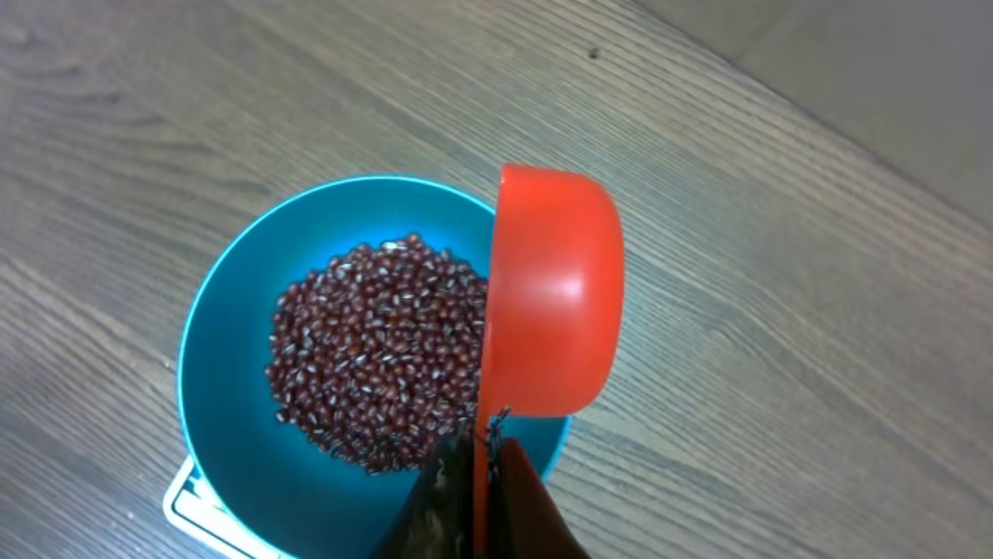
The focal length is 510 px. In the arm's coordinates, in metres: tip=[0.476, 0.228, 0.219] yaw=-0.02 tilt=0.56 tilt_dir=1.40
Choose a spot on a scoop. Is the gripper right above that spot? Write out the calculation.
Scoop: at (556, 261)
Going straight down, the gripper lands at: (462, 385)
Error right in the image ≈ 0.013 m
Error up in the image ≈ 0.038 m
Image right, in the arm's axes = (cos(yaw), sin(yaw)) = (cos(-0.02), sin(-0.02)) = (1.000, -0.020)
Image up, in the arm's axes = (-sin(yaw), cos(yaw)) = (0.020, 1.000)
Move = error right × image right + error up × image up = 0.013 × (1.000, -0.020) + 0.038 × (0.020, 1.000) = (0.014, 0.038) m
Goal = tip + move = (0.476, 0.228) + (0.014, 0.038) = (0.490, 0.266) m
Length of the move = √(0.014² + 0.038²) = 0.040 m
Lined up (within 0.02 m)? 0.040 ≥ 0.02, so no
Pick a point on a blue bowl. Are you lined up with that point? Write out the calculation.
Blue bowl: at (318, 510)
Going straight down, the gripper lands at: (462, 385)
Error right in the image ≈ -0.066 m
Error up in the image ≈ -0.055 m
Image right, in the arm's axes = (cos(yaw), sin(yaw)) = (cos(-0.02), sin(-0.02)) = (1.000, -0.020)
Image up, in the arm's axes = (-sin(yaw), cos(yaw)) = (0.020, 1.000)
Move = error right × image right + error up × image up = -0.066 × (1.000, -0.020) + (-0.055) × (0.020, 1.000) = (-0.067, -0.054) m
Goal = tip + move = (0.476, 0.228) + (-0.067, -0.054) = (0.409, 0.174) m
Length of the move = √((-0.067)² + (-0.054)²) = 0.086 m
Lined up (within 0.02 m)? 0.086 ≥ 0.02, so no
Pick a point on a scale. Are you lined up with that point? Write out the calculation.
Scale: at (194, 511)
Going straight down, the gripper lands at: (462, 385)
Error right in the image ≈ -0.146 m
Error up in the image ≈ -0.072 m
Image right, in the arm's axes = (cos(yaw), sin(yaw)) = (cos(-0.02), sin(-0.02)) = (1.000, -0.020)
Image up, in the arm's axes = (-sin(yaw), cos(yaw)) = (0.020, 1.000)
Move = error right × image right + error up × image up = -0.146 × (1.000, -0.020) + (-0.072) × (0.020, 1.000) = (-0.147, -0.069) m
Goal = tip + move = (0.476, 0.228) + (-0.147, -0.069) = (0.329, 0.159) m
Length of the move = √((-0.147)² + (-0.069)²) = 0.162 m
Lined up (within 0.02 m)? 0.162 ≥ 0.02, so no
